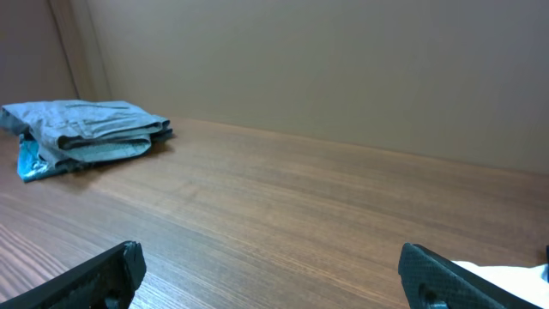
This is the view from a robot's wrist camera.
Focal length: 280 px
**Question:** Please report how much more distance separates the camera from the surface at (154, 75) than from the surface at (479, 135). Give it in cm. Leave out the unit.
**Answer:** 32.8

**Question:** camera distance: the surface at (223, 193) less than the surface at (414, 253)?
**Answer:** No.

**Question:** What is the Euclidean distance between the surface at (154, 75) and the surface at (463, 120), in cm? Leave out the unit.
**Answer:** 79.9

**Question:** Report the point-to-point distance between the surface at (177, 138) and the surface at (414, 253). Give it in cm. Leave out the unit.
**Answer:** 67.7

**Question:** nearer the camera? the surface at (463, 120) or the surface at (190, 136)
**Answer:** surface at (463, 120)

**Question:** Find the distance between the surface at (177, 138) and the camera. Give it in cm. Leave out the unit.
**Answer:** 69.8

**Question:** how far the surface at (190, 136) from the surface at (223, 193)
Give it in cm. Leave out the unit.
**Answer:** 29.4

